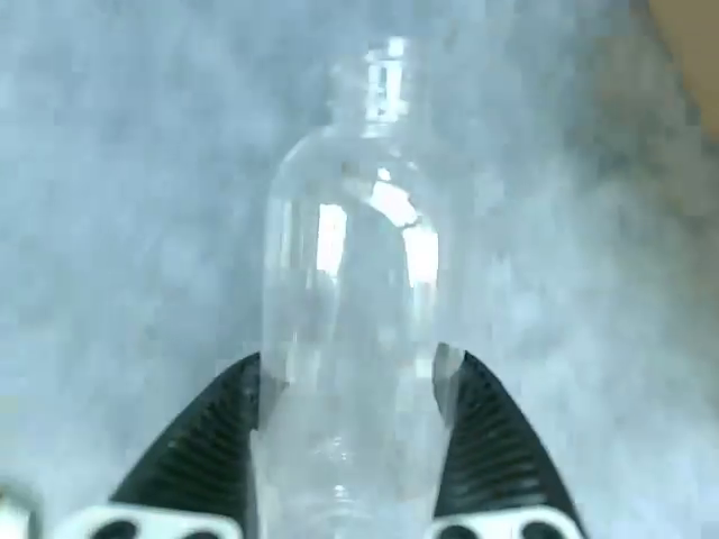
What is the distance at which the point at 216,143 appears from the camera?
115 millimetres

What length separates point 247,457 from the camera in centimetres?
8.9

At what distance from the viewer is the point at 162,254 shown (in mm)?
124

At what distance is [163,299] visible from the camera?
128 mm

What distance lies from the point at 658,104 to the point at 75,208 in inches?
5.28

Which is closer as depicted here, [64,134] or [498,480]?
[498,480]

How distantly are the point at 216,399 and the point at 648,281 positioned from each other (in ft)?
0.339

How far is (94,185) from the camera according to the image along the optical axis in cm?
11.8

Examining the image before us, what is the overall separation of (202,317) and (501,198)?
80 mm

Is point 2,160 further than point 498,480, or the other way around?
point 2,160

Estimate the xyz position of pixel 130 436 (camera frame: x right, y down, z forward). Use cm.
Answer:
(-6.8, 4.7, 14.3)

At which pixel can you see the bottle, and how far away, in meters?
(360,258), 0.119 meters

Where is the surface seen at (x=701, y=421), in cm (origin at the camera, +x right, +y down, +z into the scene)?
(9.0, 4.1, 13.8)

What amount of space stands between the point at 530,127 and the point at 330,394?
7.8 cm

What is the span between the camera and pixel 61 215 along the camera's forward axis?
0.121 m

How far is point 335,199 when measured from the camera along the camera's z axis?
11.6cm

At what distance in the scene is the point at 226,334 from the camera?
0.430ft
